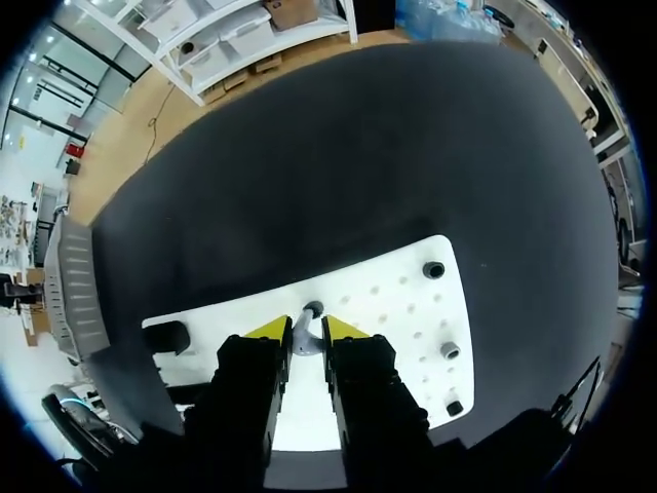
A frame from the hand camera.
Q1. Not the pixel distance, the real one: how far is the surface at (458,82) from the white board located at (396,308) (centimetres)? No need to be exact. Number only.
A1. 21

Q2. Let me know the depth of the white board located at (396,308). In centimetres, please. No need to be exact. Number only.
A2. 13

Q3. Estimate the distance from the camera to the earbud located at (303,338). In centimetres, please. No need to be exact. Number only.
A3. 10

